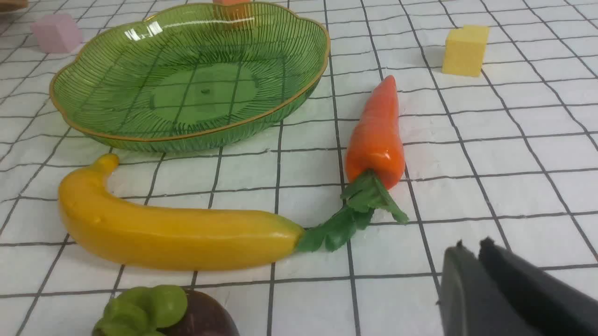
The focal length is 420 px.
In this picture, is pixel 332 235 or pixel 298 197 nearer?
pixel 332 235

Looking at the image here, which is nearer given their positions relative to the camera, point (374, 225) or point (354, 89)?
point (374, 225)

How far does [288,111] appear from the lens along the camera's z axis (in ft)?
1.16

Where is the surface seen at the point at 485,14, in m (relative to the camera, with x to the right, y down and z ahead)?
(0.200, -0.182, 0.479)

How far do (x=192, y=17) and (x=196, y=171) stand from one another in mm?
217

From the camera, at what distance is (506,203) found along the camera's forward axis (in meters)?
0.28

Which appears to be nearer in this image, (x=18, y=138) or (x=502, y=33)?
(x=18, y=138)

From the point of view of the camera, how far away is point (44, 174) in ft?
1.14

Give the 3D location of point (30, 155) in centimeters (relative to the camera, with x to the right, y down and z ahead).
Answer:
(-24.0, -1.8, 36.9)

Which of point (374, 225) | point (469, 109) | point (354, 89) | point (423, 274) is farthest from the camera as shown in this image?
point (354, 89)

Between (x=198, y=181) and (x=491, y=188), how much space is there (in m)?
0.21

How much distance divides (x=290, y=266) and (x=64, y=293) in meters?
0.14

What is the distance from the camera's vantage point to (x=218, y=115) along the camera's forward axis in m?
0.39

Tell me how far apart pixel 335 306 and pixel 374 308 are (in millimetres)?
22

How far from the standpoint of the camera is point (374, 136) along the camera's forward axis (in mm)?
284

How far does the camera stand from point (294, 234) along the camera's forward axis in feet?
0.85

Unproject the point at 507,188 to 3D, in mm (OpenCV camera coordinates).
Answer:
(136, 9, 291)

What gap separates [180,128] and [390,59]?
0.22 meters

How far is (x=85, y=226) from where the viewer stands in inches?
10.20

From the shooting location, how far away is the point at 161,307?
190 mm

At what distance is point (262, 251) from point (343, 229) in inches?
2.05

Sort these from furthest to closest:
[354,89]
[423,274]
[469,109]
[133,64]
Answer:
1. [133,64]
2. [354,89]
3. [469,109]
4. [423,274]

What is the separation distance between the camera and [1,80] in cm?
47.7
